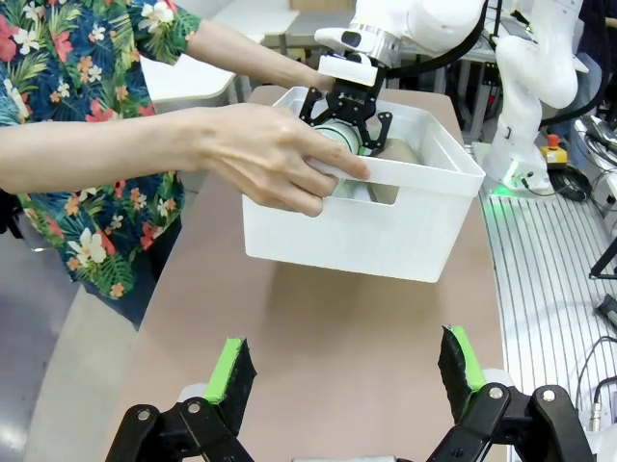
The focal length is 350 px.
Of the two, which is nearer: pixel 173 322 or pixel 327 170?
pixel 327 170

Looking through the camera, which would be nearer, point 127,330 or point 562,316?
point 562,316

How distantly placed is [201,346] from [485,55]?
82.17 inches

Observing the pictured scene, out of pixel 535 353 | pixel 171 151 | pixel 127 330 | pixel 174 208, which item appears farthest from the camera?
pixel 127 330

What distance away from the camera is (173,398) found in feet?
1.514

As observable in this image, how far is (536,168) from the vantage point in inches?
33.95

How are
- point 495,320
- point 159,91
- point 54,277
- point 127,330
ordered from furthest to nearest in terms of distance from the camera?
point 54,277, point 127,330, point 159,91, point 495,320

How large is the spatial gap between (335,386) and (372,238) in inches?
8.91

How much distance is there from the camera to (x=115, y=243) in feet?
1.974

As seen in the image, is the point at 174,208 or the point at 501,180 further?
the point at 501,180

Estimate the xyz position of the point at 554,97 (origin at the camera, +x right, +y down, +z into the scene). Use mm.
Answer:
(560, -322, 618)

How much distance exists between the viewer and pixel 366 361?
19.31 inches

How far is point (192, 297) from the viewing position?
22.68 inches

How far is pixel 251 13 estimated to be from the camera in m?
2.066

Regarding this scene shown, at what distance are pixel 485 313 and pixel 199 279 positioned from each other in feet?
1.630

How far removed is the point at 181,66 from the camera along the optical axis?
4.180 ft

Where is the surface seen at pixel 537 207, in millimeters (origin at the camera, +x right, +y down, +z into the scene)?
(643, -86, 849)

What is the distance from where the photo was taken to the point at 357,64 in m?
0.413

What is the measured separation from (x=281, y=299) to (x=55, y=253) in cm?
205.9

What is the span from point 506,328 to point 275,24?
79.19 inches

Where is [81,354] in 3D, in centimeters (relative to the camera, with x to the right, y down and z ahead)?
(-114.4, 58.4, 140.7)

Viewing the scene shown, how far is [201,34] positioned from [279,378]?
621 millimetres

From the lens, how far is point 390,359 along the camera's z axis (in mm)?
488
